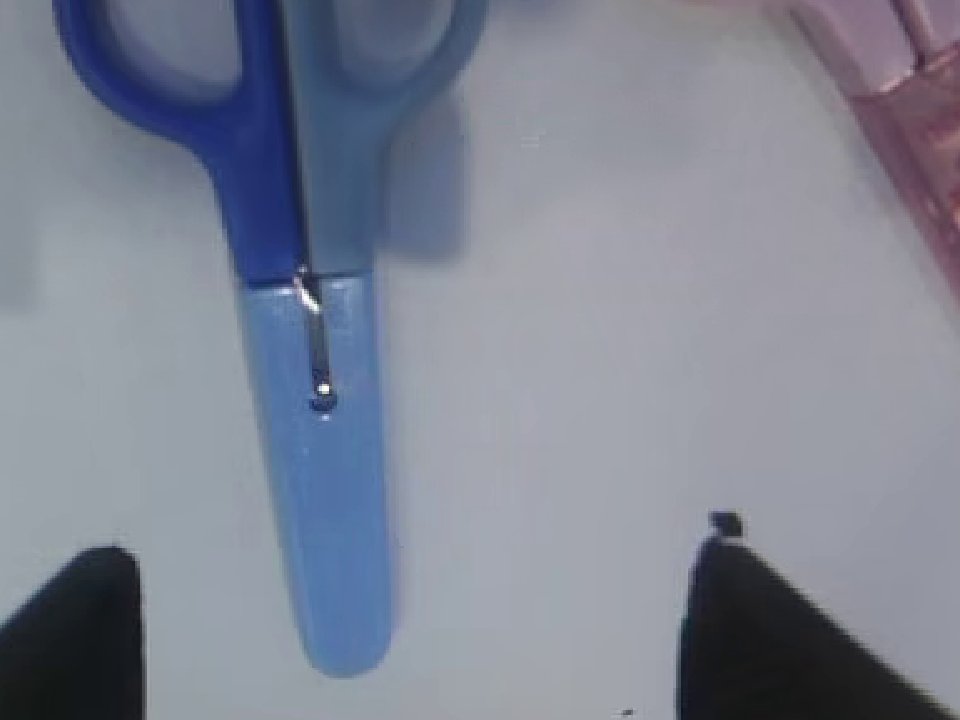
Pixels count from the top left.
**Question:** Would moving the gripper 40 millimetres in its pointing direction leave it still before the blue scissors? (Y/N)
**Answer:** Y

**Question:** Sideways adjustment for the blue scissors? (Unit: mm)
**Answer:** 17 millimetres left

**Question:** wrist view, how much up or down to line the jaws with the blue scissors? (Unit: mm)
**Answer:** 38 millimetres up

